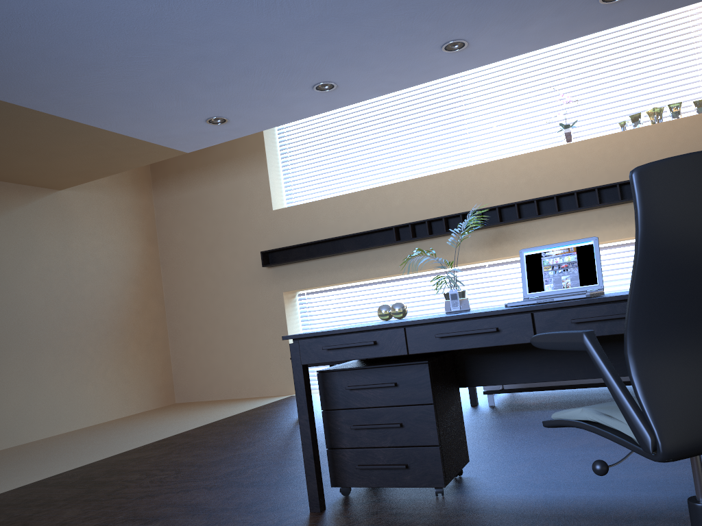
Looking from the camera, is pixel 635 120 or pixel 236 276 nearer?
pixel 635 120

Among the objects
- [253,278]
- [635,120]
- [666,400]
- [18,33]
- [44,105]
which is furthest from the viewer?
[253,278]

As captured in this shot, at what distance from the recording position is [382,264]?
7678mm

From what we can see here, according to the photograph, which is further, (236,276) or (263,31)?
(236,276)

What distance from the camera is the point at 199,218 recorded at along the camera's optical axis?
892 cm

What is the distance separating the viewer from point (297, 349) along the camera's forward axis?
10.1 feet

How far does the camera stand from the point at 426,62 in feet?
17.1

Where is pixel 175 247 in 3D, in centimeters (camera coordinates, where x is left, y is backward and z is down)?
(264, -911, -47)

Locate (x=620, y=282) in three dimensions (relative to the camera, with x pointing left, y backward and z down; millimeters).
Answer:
(-3033, -6850, 40)

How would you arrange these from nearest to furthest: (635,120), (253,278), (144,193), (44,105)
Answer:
1. (44,105)
2. (635,120)
3. (253,278)
4. (144,193)

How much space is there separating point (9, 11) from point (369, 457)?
3359 mm

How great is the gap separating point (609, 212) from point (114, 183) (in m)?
6.52

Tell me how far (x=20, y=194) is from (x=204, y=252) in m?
2.51

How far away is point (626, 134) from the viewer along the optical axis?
6.48 metres

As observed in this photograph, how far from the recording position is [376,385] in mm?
3072

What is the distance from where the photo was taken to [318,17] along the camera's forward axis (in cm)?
421

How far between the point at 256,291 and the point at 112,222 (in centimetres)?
223

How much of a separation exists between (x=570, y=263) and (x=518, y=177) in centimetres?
423

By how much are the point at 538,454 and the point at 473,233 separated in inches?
156

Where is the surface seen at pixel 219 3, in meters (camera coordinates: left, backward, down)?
(0.84, -3.86, -1.75)

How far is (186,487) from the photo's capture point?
12.7ft

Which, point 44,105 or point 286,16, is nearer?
point 286,16

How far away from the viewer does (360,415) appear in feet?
10.3
